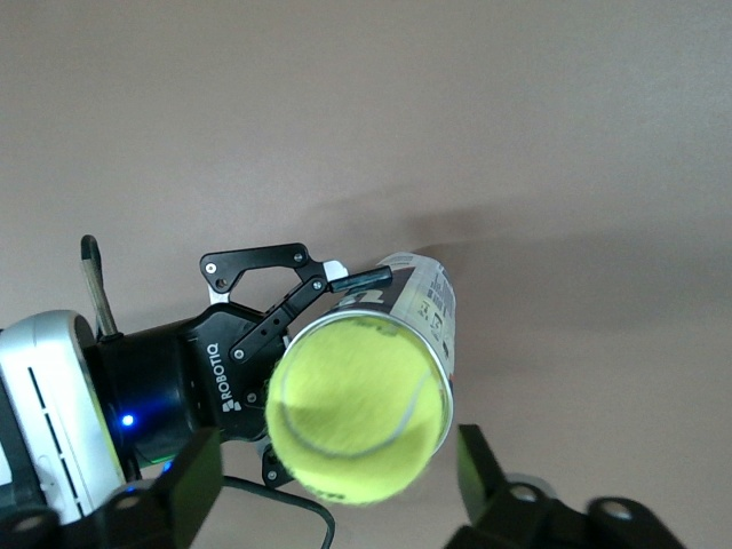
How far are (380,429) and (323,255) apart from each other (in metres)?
0.274

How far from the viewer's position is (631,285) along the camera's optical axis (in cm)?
33.6

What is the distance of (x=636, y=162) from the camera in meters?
0.316

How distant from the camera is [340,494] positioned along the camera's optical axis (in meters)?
0.151

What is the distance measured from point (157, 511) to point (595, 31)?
14.49 inches

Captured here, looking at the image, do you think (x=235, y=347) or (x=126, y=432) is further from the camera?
(x=235, y=347)

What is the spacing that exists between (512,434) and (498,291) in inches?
5.23

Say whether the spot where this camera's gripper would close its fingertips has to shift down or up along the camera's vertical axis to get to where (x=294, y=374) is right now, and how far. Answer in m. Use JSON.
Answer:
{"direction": "up", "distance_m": 0.023}

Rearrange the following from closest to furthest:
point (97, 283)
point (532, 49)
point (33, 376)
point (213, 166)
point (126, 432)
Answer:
point (33, 376) → point (126, 432) → point (97, 283) → point (532, 49) → point (213, 166)

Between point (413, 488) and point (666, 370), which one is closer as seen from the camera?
point (666, 370)

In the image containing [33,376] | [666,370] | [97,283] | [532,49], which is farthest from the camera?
[666,370]

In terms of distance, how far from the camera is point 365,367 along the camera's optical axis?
162mm

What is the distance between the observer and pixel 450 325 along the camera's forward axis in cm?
25.3

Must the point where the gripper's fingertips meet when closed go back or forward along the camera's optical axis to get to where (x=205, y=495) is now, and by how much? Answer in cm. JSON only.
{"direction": "back", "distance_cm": 2.9}

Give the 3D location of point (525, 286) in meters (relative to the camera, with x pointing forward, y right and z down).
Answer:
(0.362, 0.129, 0.008)

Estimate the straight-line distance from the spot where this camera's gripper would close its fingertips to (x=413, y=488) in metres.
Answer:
0.323

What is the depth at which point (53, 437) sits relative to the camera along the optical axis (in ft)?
0.557

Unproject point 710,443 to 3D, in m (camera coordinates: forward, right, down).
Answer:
(0.343, 0.268, 0.131)

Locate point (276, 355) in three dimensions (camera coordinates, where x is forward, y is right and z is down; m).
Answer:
(0.263, -0.055, 0.047)

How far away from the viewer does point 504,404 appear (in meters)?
0.390

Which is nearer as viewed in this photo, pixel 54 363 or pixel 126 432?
pixel 54 363

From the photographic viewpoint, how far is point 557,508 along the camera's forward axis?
4.19 inches

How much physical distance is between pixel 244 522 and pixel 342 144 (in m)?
0.449

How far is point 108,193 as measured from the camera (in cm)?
48.6

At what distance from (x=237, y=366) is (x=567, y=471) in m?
0.307

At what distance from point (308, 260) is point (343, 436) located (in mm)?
125

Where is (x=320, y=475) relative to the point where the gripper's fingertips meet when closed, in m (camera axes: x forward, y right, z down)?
(-0.013, -0.005, 0.008)
